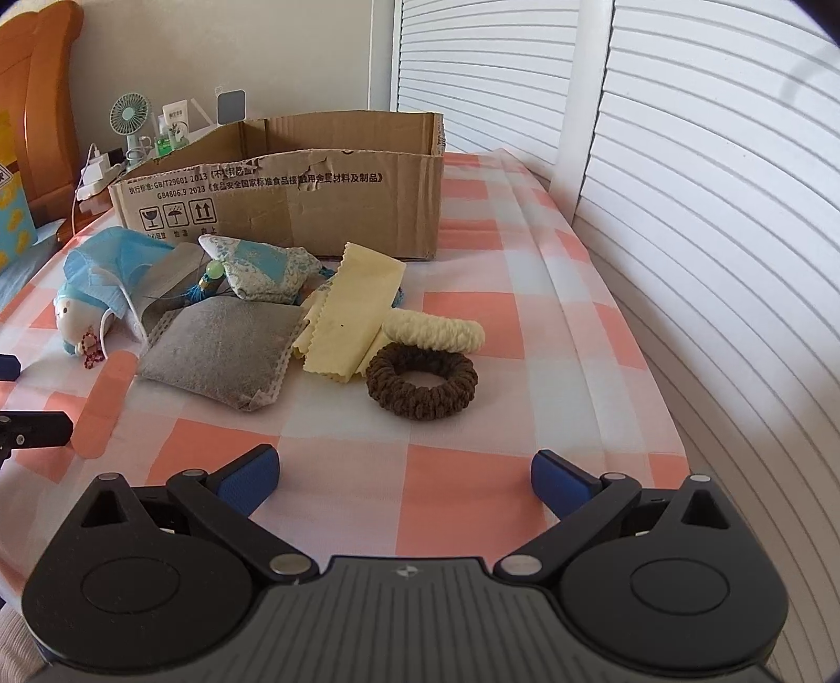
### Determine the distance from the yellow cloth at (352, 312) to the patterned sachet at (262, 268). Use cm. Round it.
I'd say 5 centimetres.

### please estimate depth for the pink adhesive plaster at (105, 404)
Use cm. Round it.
The camera is 16 centimetres from the pink adhesive plaster at (105, 404).

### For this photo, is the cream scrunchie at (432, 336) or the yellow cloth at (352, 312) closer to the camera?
The cream scrunchie.

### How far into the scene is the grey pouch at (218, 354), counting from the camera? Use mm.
Somewhere near 174 millimetres.

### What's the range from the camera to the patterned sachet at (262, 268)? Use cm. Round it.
Approximately 19 centimetres.

